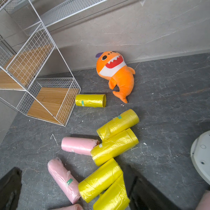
Tell which is farther away: point (x=62, y=23) or point (x=125, y=114).
A) point (x=125, y=114) B) point (x=62, y=23)
Answer: B
what depth is point (x=148, y=91) at
A) 194 cm B) 98 cm C) 382 cm D) 50 cm
Answer: D
depth from camera for the yellow rolls at (x=100, y=180)
A) 34 cm B) 116 cm C) 18 cm D) 62 cm
Answer: A
what is distance of point (x=74, y=18) to the camera
A) 81 cm B) 234 cm C) 137 cm D) 48 cm
Answer: D
please estimate depth for point (x=121, y=31)
A) 26 cm B) 50 cm
Answer: B
Point (x=144, y=132) is further than point (x=201, y=191) by how much?
A) 5 cm B) 9 cm
Answer: B
